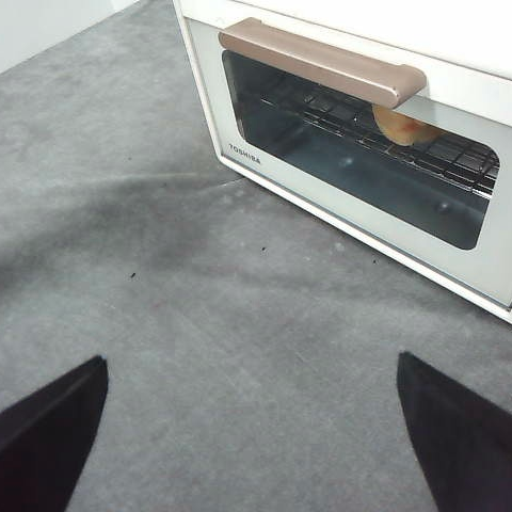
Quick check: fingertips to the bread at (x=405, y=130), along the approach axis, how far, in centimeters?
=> 25.1
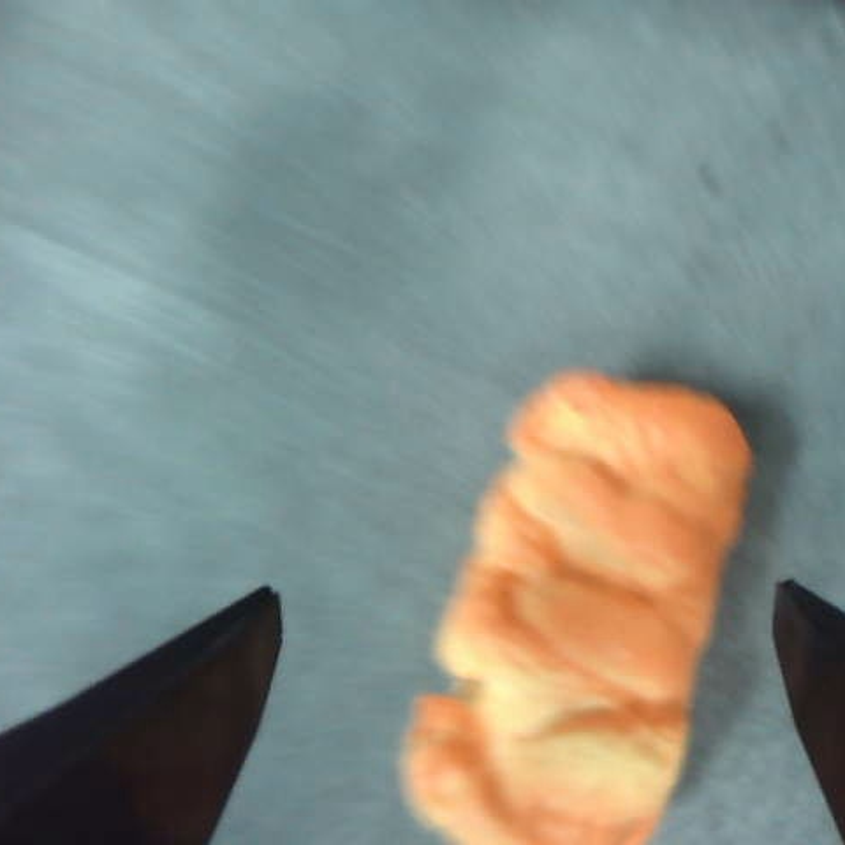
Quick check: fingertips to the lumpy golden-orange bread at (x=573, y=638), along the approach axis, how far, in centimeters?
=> 3.5
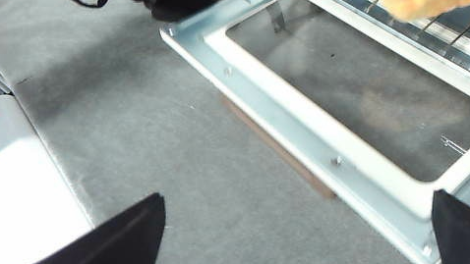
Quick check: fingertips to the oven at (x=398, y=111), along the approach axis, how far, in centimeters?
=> 24.6
